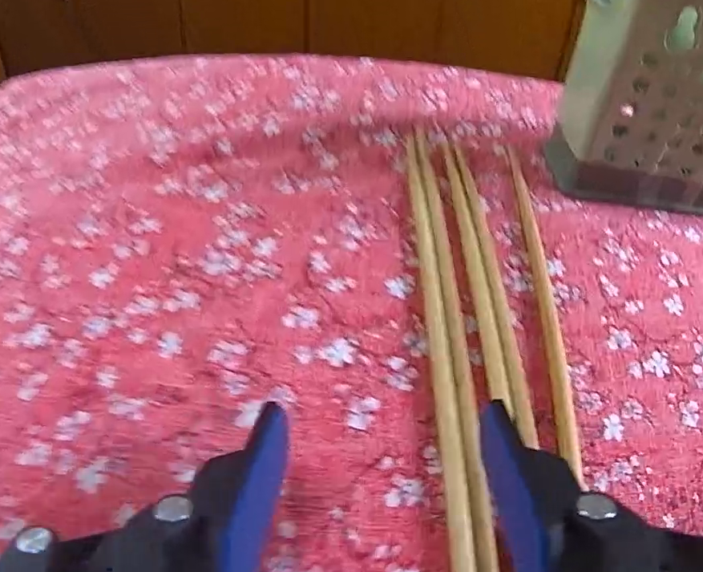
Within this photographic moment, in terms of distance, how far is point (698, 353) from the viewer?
0.570ft

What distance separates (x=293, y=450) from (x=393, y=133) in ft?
0.624

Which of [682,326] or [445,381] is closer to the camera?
[445,381]

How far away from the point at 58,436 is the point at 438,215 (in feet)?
0.593

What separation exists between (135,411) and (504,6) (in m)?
1.375

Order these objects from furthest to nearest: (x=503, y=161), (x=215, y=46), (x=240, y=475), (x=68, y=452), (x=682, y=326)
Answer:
1. (x=215, y=46)
2. (x=503, y=161)
3. (x=682, y=326)
4. (x=68, y=452)
5. (x=240, y=475)

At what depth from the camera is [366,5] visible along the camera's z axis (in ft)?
3.927

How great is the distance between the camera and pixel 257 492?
0.088m

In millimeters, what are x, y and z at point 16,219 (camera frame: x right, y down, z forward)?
(-179, -36, 217)

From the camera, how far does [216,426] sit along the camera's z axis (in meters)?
0.152

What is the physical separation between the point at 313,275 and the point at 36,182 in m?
0.181

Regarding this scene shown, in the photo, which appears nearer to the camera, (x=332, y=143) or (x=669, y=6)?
(x=669, y=6)

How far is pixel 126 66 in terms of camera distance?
1.109 ft

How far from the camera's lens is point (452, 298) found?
0.613 ft

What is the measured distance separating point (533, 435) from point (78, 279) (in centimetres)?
19.1

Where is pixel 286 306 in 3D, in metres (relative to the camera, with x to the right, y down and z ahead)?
(-0.025, 0.008, 0.186)

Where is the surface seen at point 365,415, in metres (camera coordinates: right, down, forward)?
(0.004, 0.042, 0.158)

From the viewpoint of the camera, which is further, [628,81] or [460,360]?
[628,81]

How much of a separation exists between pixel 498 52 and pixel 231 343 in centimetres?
136.6

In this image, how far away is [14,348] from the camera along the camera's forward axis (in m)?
0.167

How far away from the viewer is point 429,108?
0.967ft

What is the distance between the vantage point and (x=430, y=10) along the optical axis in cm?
119.0

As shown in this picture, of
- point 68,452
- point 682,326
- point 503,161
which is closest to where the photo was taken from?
point 68,452
